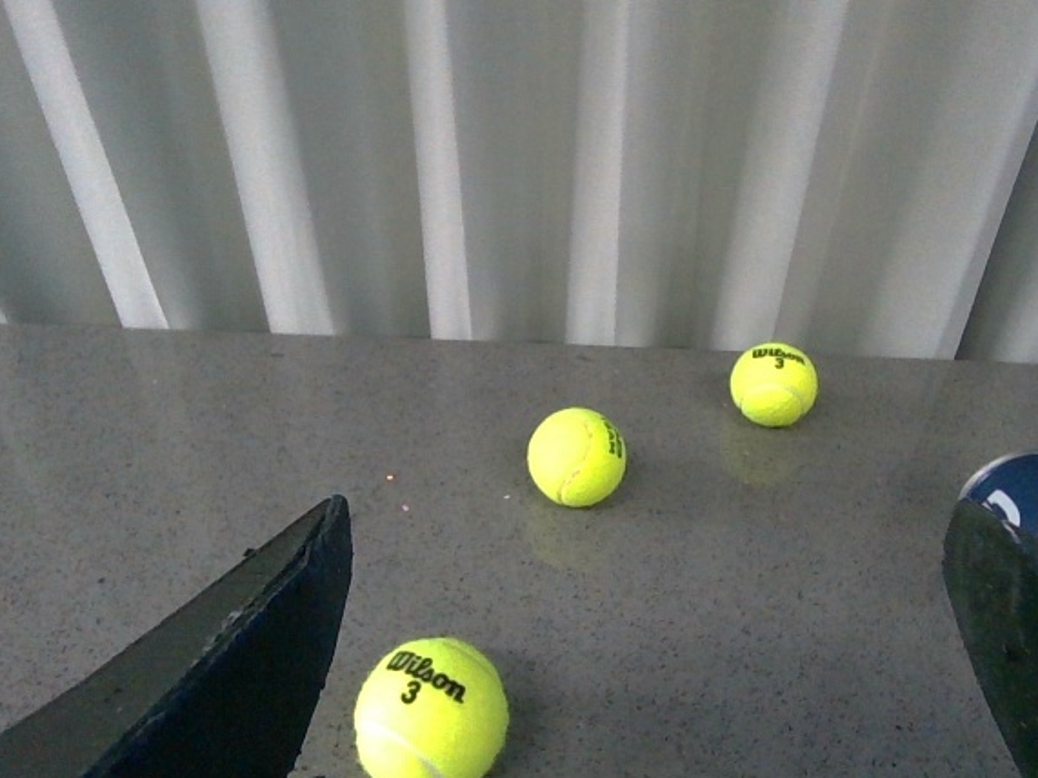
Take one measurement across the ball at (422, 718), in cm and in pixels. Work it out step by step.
Real size ≈ 6.9 cm
Edge pixels: (353, 718), (509, 718)
Apparent size = 509 - 353 = 156 px
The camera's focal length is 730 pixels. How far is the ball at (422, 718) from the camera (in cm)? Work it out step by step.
Depth = focal length · real size / apparent size = 730 · 6.9 / 156 = 32.3 cm
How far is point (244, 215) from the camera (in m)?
0.644
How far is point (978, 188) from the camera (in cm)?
62.4
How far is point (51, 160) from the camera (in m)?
0.624
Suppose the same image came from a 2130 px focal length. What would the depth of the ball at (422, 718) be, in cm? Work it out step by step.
Depth = focal length · real size / apparent size = 2130 · 6.9 / 156 = 94.2 cm
